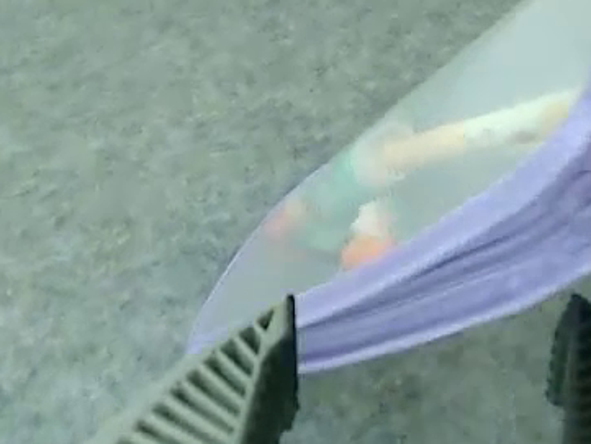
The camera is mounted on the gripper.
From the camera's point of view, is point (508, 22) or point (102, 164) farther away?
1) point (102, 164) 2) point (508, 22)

2) point (508, 22)

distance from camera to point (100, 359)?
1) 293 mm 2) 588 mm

1) 293 mm

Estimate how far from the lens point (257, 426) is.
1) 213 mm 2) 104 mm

2) 104 mm

